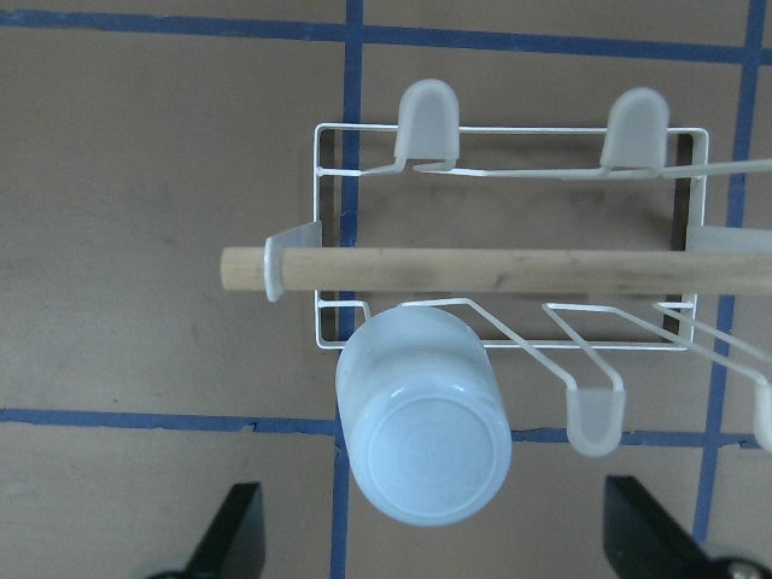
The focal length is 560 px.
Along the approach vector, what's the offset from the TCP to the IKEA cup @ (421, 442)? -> 31 mm.
